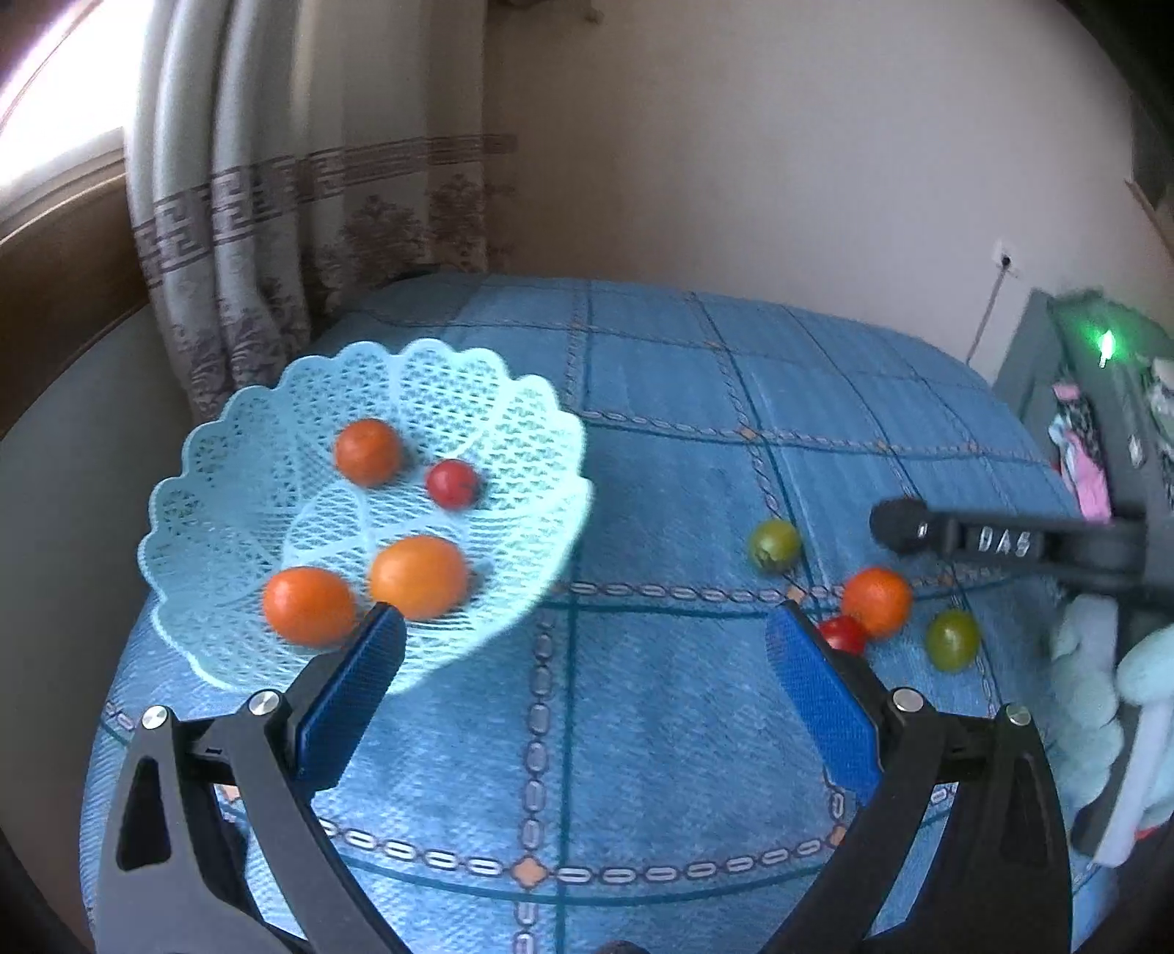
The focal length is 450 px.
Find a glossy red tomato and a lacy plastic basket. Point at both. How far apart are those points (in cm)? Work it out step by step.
Glossy red tomato: at (454, 485), depth ≈ 22.1 cm
Lacy plastic basket: at (258, 501), depth ≈ 20.6 cm
Difference in the image plane ≈ 11.8 cm
Depth difference = 22.1 - 20.6 = 1.5 cm
Distance = √(difference in the image plane² + depth difference²) = √(11.8² + 1.5²) = 11.9 cm
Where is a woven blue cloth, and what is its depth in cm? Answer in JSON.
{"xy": [613, 773], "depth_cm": 14.8}
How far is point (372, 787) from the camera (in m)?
0.131
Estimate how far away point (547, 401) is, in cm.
22.5
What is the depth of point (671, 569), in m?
0.221
